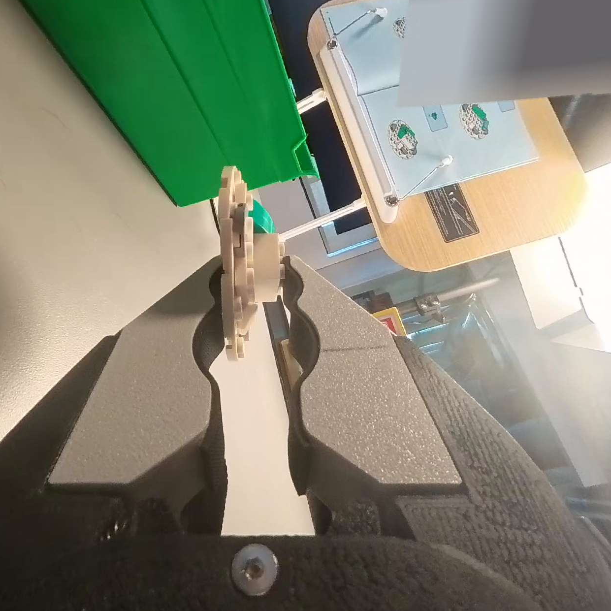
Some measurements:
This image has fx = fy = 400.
<question>ok so the spot at 446,479 and the spot at 374,345, which one is further away from the camera in this shot
Use a full sentence.</question>
<answer>Of the spot at 446,479 and the spot at 374,345, the one with the larger depth is the spot at 374,345.</answer>
<question>ok so the spot at 593,380 and the spot at 174,39, which one is further away from the camera in this shot
Use a full sentence.</question>
<answer>Of the spot at 593,380 and the spot at 174,39, the one with the larger depth is the spot at 593,380.</answer>
<question>ok so the spot at 371,506 and the spot at 11,153, which one is further away from the camera in this shot
Use a full sentence.</question>
<answer>Of the spot at 371,506 and the spot at 11,153, the one with the larger depth is the spot at 11,153.</answer>
